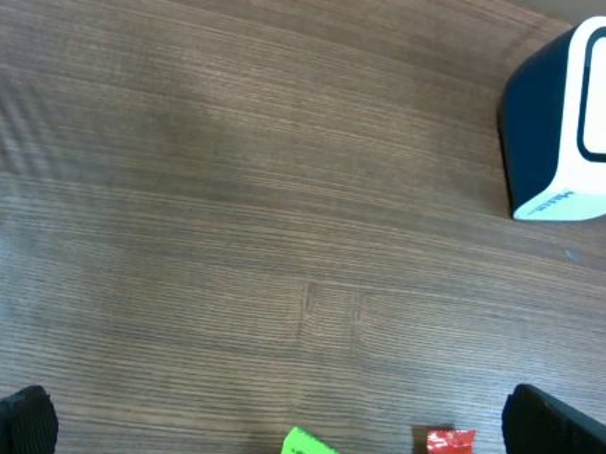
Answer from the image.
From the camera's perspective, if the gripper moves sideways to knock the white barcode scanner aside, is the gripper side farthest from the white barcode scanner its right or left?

left

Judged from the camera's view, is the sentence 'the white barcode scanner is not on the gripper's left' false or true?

true

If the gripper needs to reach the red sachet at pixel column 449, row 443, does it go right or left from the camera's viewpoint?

right

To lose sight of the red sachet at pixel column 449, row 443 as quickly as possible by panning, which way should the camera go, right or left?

left

